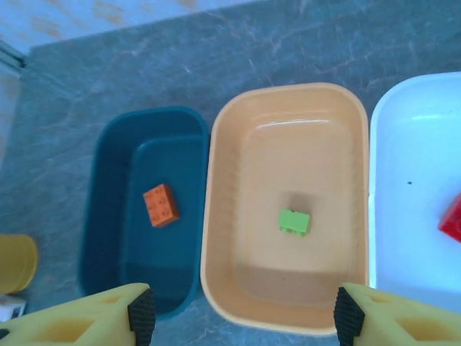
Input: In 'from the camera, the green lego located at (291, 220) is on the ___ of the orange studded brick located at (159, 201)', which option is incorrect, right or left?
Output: left
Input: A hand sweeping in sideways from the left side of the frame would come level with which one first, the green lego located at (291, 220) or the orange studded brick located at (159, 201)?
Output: the orange studded brick
